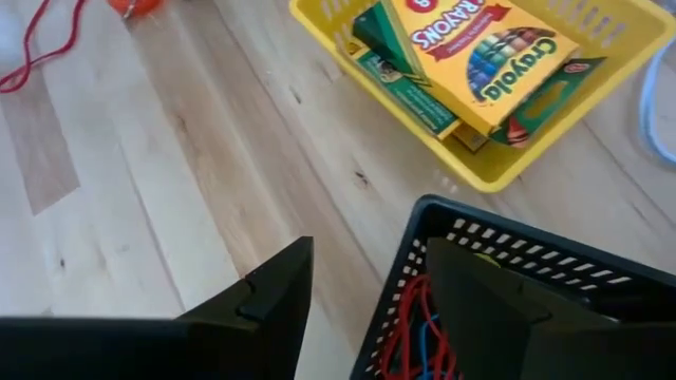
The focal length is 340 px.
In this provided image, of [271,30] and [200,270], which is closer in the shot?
[200,270]

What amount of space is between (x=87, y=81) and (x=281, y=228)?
0.223 metres

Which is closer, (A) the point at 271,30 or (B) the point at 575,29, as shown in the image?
(B) the point at 575,29

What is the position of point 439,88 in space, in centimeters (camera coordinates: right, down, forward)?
(5.2, -5.2, 17.3)

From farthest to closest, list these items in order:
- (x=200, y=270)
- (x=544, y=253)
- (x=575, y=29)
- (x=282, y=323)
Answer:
(x=200, y=270) > (x=575, y=29) > (x=544, y=253) > (x=282, y=323)

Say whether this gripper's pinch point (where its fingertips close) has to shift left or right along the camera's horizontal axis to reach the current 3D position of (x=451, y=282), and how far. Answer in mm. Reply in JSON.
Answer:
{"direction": "right", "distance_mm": 18}

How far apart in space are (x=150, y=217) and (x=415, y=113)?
0.199m

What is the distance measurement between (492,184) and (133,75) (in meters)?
0.286

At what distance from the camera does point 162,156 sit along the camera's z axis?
25.7cm

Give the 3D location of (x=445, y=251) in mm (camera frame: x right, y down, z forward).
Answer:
(29, 16, 92)

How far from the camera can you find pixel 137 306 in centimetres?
23.4

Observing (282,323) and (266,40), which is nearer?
(282,323)

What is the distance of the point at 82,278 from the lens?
0.816 ft

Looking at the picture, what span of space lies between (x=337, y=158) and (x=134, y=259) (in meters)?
0.162

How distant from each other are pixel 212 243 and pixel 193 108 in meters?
0.106

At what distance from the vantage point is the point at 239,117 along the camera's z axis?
25.1 cm

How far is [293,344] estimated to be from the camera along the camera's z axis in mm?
79

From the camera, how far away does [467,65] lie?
0.569ft

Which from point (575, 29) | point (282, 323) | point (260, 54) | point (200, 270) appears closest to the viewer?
point (282, 323)

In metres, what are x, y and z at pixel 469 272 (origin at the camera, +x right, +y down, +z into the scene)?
(0.030, 0.018, 0.078)

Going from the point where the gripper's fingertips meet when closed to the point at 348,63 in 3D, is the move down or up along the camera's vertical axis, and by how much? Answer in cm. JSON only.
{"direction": "up", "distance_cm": 8.5}

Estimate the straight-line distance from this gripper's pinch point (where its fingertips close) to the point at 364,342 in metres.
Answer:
0.061

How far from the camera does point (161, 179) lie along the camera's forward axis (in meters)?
0.253

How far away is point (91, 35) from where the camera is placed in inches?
11.85

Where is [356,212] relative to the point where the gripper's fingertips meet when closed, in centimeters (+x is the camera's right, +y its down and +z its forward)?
(0.1, -0.5, 10.8)

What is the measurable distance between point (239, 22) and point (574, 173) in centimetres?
25.8

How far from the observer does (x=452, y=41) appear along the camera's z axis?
0.588 feet
